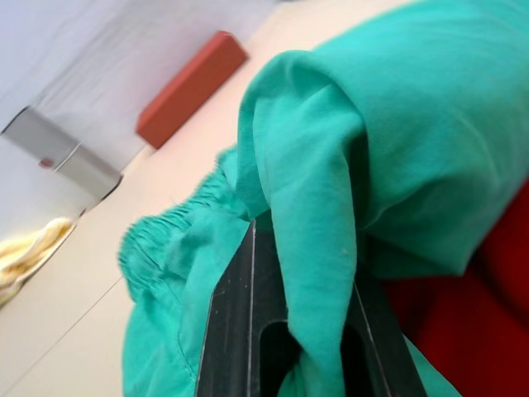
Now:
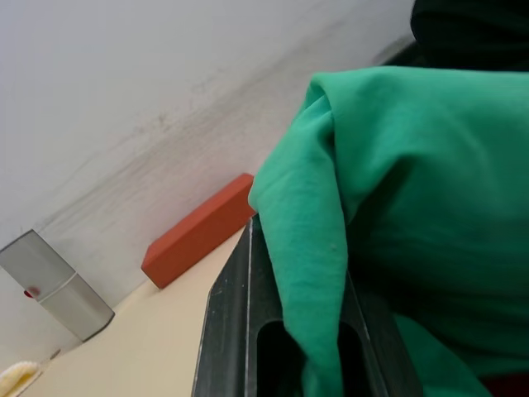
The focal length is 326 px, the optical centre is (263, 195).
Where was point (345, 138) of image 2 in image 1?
moved
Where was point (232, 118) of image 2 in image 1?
out of view
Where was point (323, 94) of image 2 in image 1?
on the gripper
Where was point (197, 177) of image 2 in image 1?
[174, 39]
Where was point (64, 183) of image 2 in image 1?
[43, 57]
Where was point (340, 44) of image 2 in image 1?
out of view
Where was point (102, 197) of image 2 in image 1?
[84, 69]
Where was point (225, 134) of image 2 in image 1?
out of view
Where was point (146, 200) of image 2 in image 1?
[128, 69]
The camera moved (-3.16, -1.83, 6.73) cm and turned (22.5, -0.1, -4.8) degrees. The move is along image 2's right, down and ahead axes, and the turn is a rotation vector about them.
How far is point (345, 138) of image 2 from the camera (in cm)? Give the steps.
In image 1: it moved, so can't triangulate
Depth: about 6.8 cm
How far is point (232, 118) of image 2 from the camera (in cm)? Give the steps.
In image 1: out of view, so can't triangulate
Depth: about 72.4 cm
